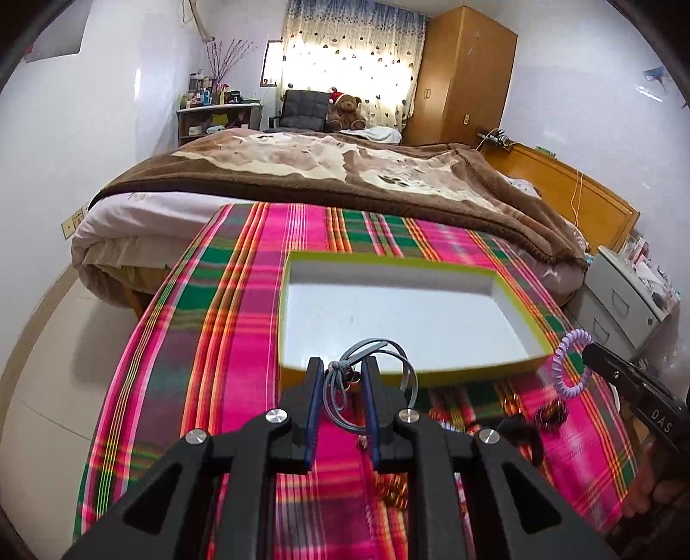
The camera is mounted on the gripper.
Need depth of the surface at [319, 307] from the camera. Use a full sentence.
Seen from the camera, the surface at [319, 307] lies at a depth of 26.1 cm.

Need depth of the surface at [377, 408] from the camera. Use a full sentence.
Seen from the camera, the surface at [377, 408] lies at a depth of 8.3 cm.

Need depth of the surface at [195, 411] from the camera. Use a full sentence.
Seen from the camera, the surface at [195, 411] lies at a depth of 15.9 cm.

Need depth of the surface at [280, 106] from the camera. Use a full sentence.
Seen from the camera, the surface at [280, 106] lies at a depth of 202.8 cm.

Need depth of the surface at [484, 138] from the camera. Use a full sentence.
Seen from the camera, the surface at [484, 138] lies at a depth of 156.4 cm.

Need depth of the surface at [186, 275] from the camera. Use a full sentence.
Seen from the camera, the surface at [186, 275] lies at a depth of 26.1 cm.

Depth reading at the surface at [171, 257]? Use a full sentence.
Measured from the camera, the surface at [171, 257] is 51.1 cm away.

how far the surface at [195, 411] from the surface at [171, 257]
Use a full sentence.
The direct distance between the surface at [195, 411] and the surface at [171, 257] works out to 48.1 cm.

